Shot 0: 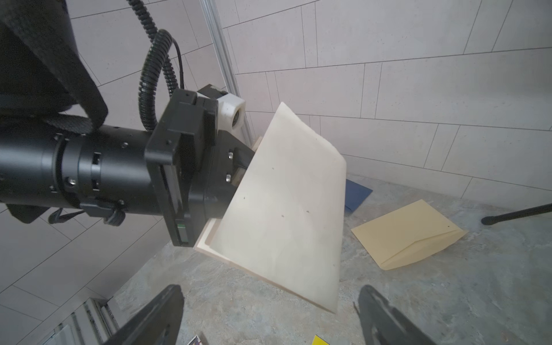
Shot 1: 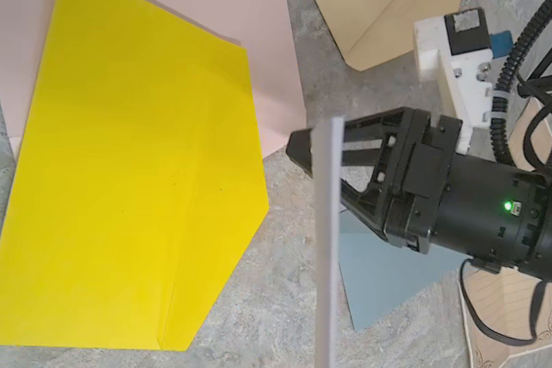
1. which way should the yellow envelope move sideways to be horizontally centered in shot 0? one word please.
left
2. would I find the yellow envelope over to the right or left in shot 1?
left
